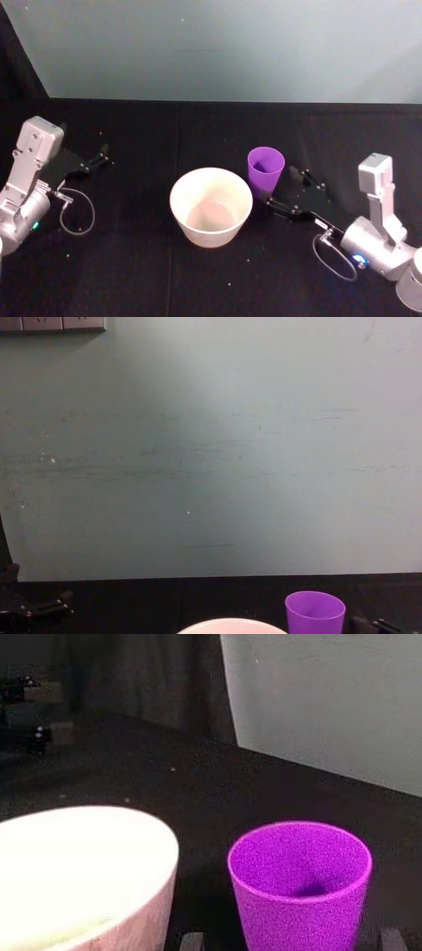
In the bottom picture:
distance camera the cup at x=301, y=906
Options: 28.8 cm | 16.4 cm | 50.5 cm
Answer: 16.4 cm
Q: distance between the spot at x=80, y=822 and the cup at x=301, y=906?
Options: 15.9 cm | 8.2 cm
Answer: 15.9 cm
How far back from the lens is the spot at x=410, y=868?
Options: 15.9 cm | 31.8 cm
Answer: 31.8 cm
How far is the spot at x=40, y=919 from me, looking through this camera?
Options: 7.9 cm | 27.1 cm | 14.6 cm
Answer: 27.1 cm
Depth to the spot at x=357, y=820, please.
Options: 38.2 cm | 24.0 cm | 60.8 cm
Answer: 38.2 cm
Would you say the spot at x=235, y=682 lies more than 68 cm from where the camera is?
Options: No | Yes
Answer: Yes
